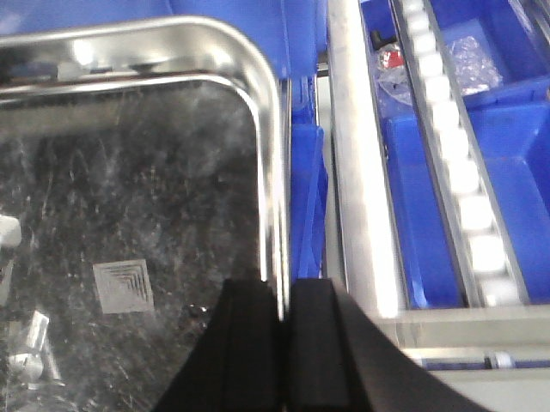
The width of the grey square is 2.0 centimeters.
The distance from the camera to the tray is 16.3 centimeters.
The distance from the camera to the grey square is 15.4 centimeters.
